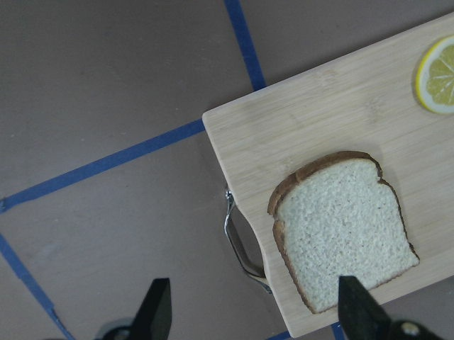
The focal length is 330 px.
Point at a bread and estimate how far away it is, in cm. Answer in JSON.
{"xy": [335, 209], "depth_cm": 26.6}
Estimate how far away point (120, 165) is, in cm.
25.4
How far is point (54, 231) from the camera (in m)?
0.27
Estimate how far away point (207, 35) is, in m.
0.23
